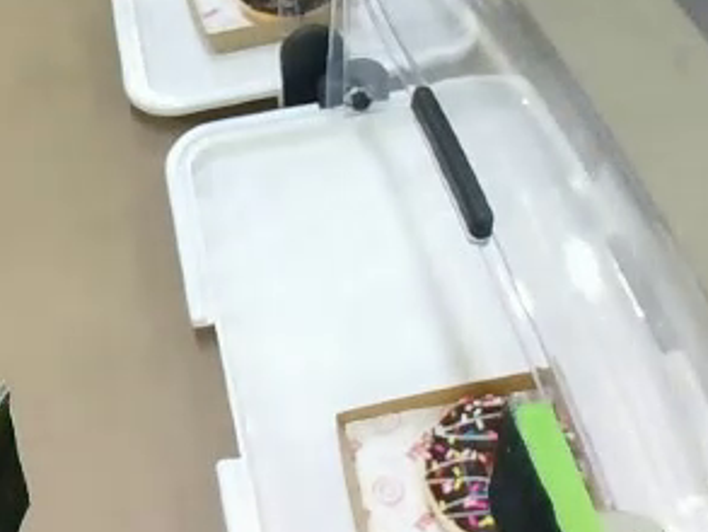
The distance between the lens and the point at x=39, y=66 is 74.3 centimeters.
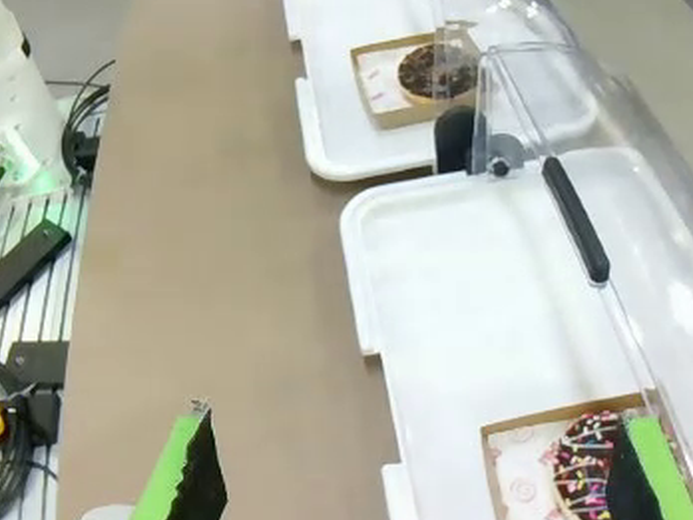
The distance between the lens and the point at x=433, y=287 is 61.4 centimeters.
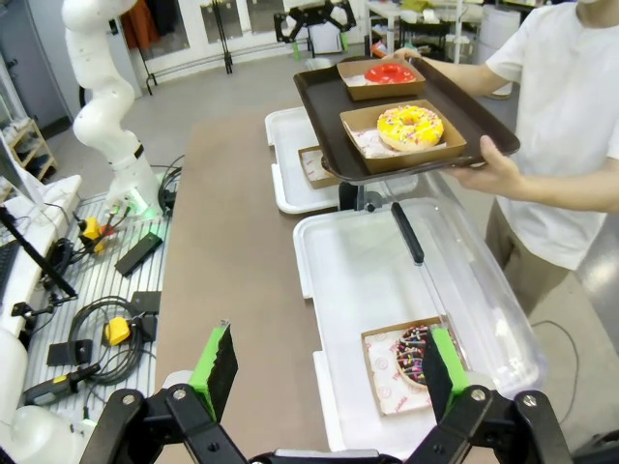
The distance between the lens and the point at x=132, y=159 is 91.1 centimeters.
